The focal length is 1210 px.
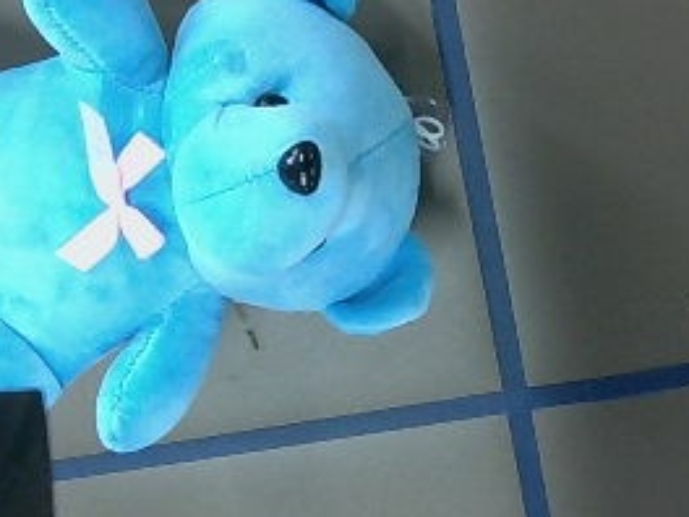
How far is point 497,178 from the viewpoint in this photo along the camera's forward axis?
465 millimetres

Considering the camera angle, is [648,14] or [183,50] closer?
[183,50]

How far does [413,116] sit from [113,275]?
12.7 cm

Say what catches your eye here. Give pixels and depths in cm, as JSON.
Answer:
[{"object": "teddy bear", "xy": [150, 204], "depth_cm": 41.9}]

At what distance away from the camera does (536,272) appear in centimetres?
47.4

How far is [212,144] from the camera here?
0.396 meters

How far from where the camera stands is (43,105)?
42.1cm

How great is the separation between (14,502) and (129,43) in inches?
11.87

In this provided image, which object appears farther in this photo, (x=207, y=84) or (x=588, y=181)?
(x=588, y=181)

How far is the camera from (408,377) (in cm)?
48.8

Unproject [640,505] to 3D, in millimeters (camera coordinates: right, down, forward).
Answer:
(117, 97, 495)

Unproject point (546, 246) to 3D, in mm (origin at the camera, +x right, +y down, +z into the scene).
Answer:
(78, -5, 471)

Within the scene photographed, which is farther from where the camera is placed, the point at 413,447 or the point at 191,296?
the point at 413,447

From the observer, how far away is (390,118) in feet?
1.384

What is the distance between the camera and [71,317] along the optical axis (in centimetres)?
43.3

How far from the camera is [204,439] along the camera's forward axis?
1.649 ft

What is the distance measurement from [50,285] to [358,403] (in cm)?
13.6

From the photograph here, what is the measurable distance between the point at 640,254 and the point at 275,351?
0.148 meters
